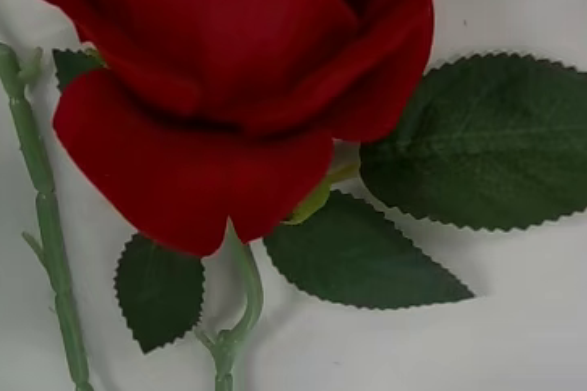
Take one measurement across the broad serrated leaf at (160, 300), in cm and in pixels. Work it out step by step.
Real size ≈ 2.9 cm
Opposite edges: (114, 281), (200, 317)
Apparent size = √((200 - 114)² + (317 - 281)²) = 93 px
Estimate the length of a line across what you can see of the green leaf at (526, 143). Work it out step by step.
Real size ≈ 4.1 cm
Opposite edges: (526, 57), (526, 227)
Apparent size = 227 - 57 = 170 px
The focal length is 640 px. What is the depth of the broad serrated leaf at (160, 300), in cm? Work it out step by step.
Depth = focal length · real size / apparent size = 640 · 2.9 / 93 = 20.0 cm
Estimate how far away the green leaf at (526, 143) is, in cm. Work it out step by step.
Depth = focal length · real size / apparent size = 640 · 4.1 / 170 = 15.4 cm
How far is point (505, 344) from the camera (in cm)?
17.7
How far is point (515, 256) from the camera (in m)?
0.167
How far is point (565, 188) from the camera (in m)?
0.151
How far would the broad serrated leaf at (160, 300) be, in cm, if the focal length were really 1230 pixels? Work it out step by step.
Depth = focal length · real size / apparent size = 1230 · 2.9 / 93 = 38.4 cm
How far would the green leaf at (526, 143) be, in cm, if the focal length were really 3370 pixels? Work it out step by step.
Depth = focal length · real size / apparent size = 3370 · 4.1 / 170 = 81.3 cm
